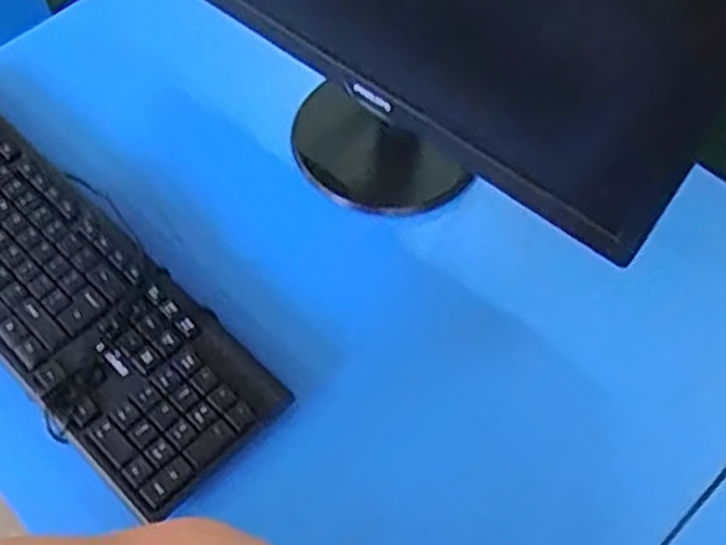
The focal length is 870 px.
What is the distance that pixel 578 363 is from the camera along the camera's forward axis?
0.688 metres

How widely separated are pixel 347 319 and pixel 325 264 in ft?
0.163

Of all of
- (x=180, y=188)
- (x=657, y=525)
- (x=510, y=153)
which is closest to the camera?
(x=657, y=525)

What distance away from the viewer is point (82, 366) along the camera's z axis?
0.605 metres

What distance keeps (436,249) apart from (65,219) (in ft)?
0.996

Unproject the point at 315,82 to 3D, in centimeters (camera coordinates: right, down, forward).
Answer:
(-4.3, -16.5, 75.7)

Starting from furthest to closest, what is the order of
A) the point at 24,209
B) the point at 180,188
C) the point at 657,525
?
1. the point at 180,188
2. the point at 24,209
3. the point at 657,525

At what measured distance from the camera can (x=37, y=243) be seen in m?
0.651

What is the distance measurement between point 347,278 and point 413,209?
8.0 cm

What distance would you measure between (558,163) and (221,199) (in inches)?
12.58

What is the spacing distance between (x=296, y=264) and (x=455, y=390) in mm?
167

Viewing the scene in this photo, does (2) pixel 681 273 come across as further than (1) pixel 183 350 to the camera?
Yes

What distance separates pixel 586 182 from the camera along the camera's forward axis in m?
0.834

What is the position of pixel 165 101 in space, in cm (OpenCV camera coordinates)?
(-17.3, -15.0, 75.1)

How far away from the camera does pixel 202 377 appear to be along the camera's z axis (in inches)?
23.69

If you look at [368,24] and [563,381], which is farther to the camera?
[368,24]

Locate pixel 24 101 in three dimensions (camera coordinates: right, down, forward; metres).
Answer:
(-0.294, -0.149, 0.731)

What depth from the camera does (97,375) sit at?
60.1 cm

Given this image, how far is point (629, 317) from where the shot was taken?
27.31 inches

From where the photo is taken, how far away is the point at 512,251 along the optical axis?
726 mm

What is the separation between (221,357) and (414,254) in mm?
202

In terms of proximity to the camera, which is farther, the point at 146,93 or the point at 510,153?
the point at 510,153

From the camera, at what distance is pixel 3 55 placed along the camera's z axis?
0.760 metres
